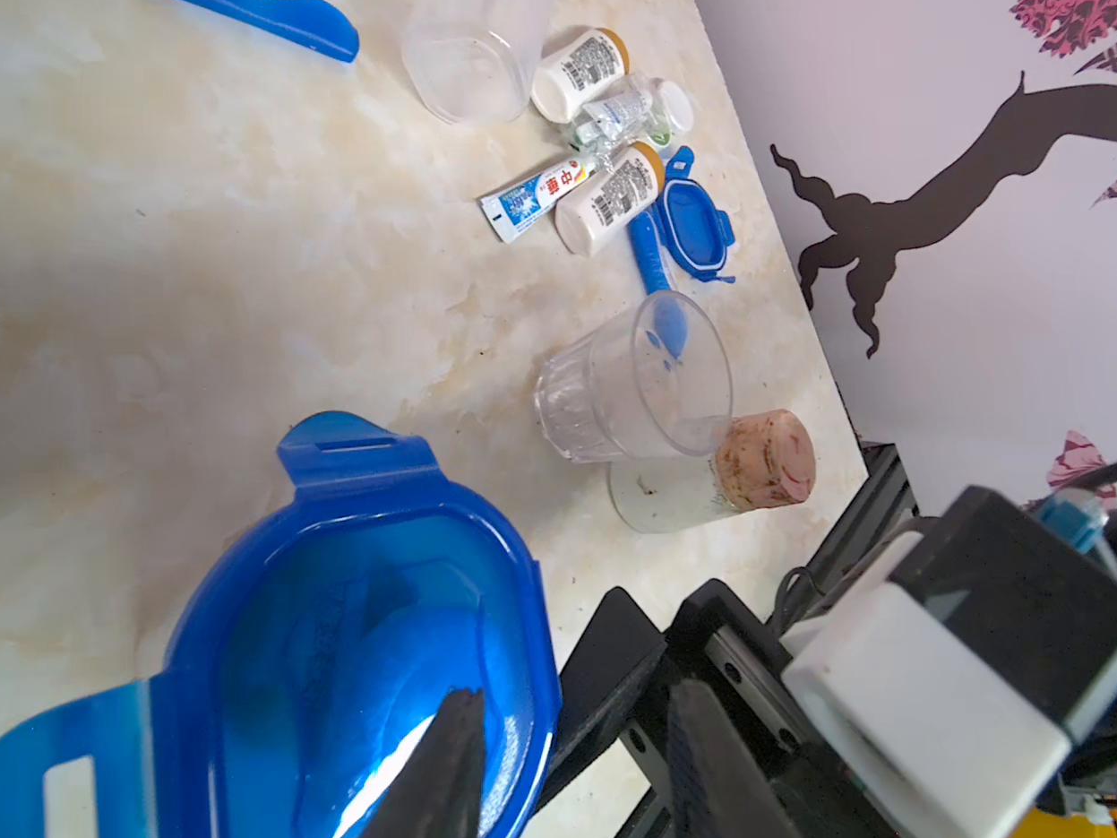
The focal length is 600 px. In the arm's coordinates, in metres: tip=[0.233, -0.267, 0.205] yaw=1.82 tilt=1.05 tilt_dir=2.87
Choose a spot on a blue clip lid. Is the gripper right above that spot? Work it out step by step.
Blue clip lid: pixel (356, 659)
Going straight down, the gripper lands at: (241, 672)
Gap right in the picture ≈ -0.018 m (measured parallel to the ground, though from here the point appears right of the landing spot)
Gap up in the picture ≈ 0.009 m
Picture right, in the arm's axes = (cos(yaw), sin(yaw)) = (cos(1.82), sin(1.82)) = (-0.247, 0.969)
Picture up, in the arm's axes = (-sin(yaw), cos(yaw)) = (-0.969, -0.247)
Move = gap right × picture right + gap up × picture up = -0.018 × (-0.247, 0.969) + 0.009 × (-0.969, -0.247) = (-0.004, -0.020) m
Target = tip + move = (0.233, -0.267) + (-0.004, -0.020) = (0.229, -0.287) m
Distance to move = √((-0.004)² + (-0.020)²) = 0.02040 m
Lined up (within 0.02 m)? 0.02040 ≥ 0.02, so no
